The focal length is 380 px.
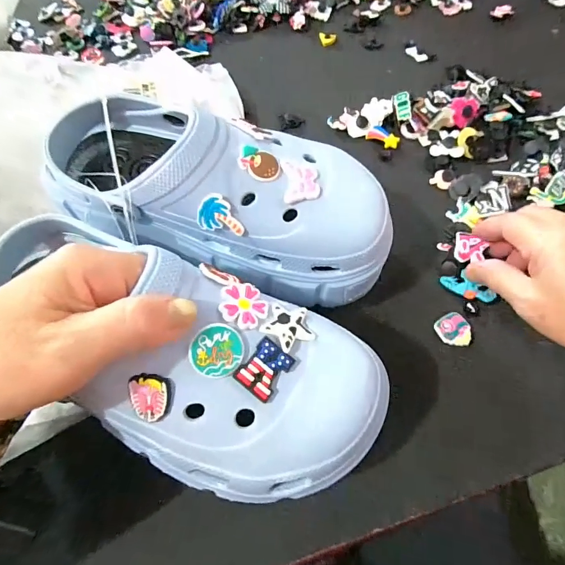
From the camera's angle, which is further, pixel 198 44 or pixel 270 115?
pixel 198 44

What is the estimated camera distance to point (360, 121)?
0.375 meters

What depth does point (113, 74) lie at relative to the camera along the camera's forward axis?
367mm

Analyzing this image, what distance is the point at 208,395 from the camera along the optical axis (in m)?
0.186

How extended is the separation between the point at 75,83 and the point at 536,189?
1.353 feet

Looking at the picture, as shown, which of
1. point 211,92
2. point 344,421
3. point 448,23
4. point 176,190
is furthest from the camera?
point 448,23

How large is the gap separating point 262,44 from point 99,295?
1.400 ft

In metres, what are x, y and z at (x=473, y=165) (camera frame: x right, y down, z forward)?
(0.180, -0.110, 0.350)

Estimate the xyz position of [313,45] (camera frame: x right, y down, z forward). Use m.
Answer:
(0.039, -0.292, 0.460)

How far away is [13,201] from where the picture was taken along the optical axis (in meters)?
0.345

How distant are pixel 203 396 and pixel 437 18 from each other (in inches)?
21.10

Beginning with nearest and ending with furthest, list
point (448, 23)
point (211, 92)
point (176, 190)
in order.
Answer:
point (176, 190)
point (211, 92)
point (448, 23)

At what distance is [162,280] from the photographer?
18.4 centimetres

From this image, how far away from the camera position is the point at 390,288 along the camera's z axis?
0.297 metres

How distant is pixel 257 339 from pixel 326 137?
26.3cm

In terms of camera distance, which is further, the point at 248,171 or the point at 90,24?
the point at 90,24

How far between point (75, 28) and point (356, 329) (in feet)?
1.693

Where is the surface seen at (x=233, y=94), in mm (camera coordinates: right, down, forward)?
(-50, -197, 398)

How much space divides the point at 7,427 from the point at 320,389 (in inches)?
5.53

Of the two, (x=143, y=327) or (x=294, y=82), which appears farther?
(x=294, y=82)

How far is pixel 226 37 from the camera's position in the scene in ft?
1.561

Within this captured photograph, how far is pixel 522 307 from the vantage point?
0.784ft

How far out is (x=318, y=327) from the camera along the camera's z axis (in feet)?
0.669
